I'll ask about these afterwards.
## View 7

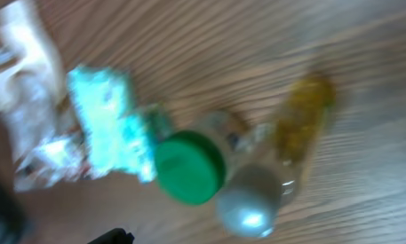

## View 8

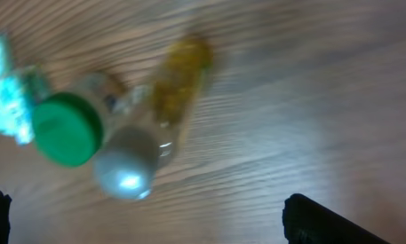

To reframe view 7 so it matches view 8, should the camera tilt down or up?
Down
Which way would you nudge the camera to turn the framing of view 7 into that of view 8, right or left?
Right
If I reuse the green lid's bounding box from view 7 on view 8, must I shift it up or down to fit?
Up
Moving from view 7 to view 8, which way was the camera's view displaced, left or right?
Right
